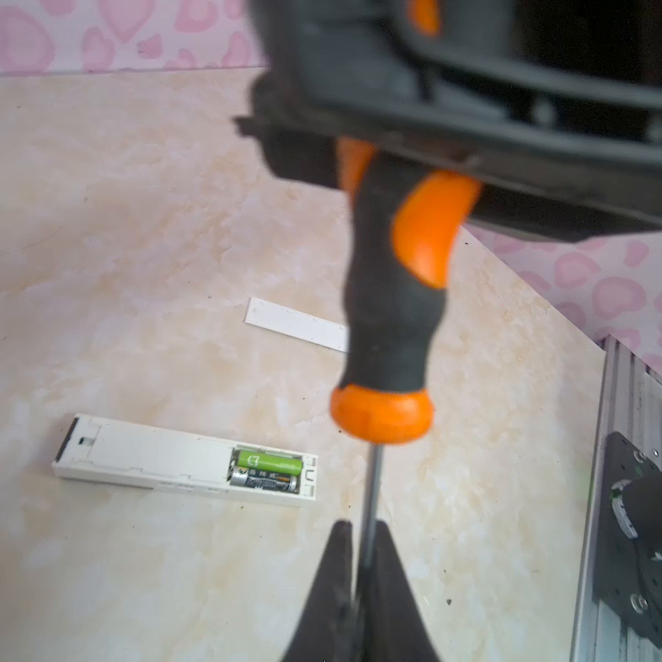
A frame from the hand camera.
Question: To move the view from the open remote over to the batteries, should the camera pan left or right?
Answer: Right.

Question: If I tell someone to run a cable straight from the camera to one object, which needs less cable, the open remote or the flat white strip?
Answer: The open remote.

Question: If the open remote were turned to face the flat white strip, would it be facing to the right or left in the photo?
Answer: Right.

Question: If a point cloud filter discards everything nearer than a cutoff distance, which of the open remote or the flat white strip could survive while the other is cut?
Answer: The flat white strip.

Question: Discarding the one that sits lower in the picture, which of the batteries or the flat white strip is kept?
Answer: The flat white strip.

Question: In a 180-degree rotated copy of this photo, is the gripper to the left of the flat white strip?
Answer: Yes.

